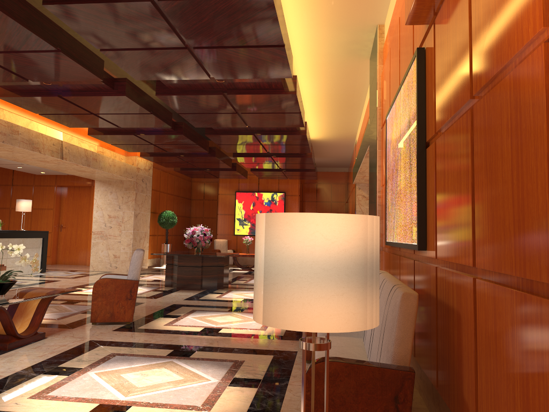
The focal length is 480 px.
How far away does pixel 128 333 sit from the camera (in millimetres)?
5623

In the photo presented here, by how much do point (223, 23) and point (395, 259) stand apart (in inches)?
116

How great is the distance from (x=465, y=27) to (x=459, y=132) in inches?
20.6

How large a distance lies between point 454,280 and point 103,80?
6047mm

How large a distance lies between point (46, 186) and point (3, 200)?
1605 mm

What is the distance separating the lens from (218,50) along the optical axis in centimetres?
541

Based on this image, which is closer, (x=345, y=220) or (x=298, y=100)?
(x=345, y=220)

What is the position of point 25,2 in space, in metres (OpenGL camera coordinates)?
(-2.58, 1.91, -4.93)

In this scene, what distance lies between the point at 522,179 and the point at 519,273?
33 centimetres

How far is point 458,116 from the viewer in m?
2.59

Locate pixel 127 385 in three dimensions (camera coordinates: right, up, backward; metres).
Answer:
(-1.16, -1.57, -3.75)

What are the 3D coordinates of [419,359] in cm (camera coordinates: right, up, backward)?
(107, -126, -349)

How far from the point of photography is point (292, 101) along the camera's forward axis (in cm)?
738

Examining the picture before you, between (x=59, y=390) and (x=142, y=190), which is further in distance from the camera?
(x=142, y=190)

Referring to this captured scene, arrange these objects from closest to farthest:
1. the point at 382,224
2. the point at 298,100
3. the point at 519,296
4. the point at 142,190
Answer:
1. the point at 519,296
2. the point at 382,224
3. the point at 298,100
4. the point at 142,190

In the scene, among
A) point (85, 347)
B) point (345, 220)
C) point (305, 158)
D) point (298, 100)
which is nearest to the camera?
point (345, 220)

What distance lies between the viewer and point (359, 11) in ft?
20.6

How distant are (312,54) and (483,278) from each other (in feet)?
20.7

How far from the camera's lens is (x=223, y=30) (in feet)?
16.0

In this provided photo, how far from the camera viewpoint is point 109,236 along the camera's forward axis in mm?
14399

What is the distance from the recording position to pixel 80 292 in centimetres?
927

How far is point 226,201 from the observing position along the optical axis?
18895 millimetres
